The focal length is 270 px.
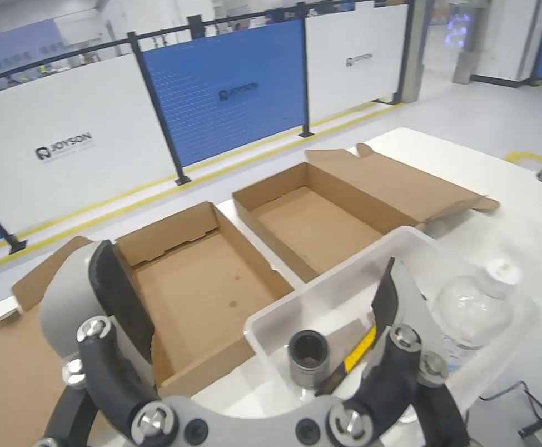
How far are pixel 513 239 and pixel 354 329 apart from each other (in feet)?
1.237

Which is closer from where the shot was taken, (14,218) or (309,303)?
(309,303)

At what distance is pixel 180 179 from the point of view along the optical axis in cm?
251.2

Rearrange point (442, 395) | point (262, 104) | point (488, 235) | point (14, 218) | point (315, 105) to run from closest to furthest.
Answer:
point (442, 395), point (488, 235), point (14, 218), point (262, 104), point (315, 105)

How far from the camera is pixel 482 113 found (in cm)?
295.1

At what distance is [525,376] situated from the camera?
32.2 centimetres

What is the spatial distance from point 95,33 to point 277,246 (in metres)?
3.237

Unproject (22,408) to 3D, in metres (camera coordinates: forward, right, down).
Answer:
(0.305, -0.346, 0.256)

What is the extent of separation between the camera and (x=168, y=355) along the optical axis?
37.6 centimetres

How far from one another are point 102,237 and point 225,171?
3.994 ft

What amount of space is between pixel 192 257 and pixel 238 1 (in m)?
3.571

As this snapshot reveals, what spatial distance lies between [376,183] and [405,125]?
273.8cm

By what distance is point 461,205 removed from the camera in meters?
0.503

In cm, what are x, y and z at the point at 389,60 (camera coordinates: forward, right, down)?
(320.0, 136.2, -187.1)

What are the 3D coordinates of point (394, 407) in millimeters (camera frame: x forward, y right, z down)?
(66, 32, 48)

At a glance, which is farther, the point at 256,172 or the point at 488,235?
the point at 256,172

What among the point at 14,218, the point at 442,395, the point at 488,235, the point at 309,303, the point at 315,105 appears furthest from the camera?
the point at 315,105

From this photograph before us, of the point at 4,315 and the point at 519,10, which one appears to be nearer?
the point at 4,315

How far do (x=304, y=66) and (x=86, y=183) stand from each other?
2283 millimetres

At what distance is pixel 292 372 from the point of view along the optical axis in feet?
1.052

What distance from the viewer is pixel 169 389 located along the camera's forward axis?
0.956 feet

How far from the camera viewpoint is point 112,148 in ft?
6.965

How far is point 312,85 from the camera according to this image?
2.857 m
